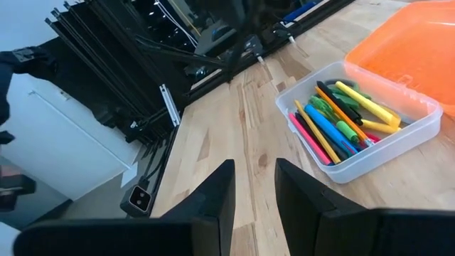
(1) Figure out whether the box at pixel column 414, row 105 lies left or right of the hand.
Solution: right
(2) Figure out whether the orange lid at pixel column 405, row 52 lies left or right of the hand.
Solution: right
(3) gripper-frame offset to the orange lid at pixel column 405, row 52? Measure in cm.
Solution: right: 25.4 cm; up: 4.1 cm; forward: 27.3 cm
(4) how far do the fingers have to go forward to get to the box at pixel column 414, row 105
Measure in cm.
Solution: 15.2 cm
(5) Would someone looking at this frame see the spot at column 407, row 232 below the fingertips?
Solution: yes
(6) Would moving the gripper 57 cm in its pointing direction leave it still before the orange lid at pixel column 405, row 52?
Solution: no
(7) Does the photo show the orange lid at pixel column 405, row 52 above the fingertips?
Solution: yes
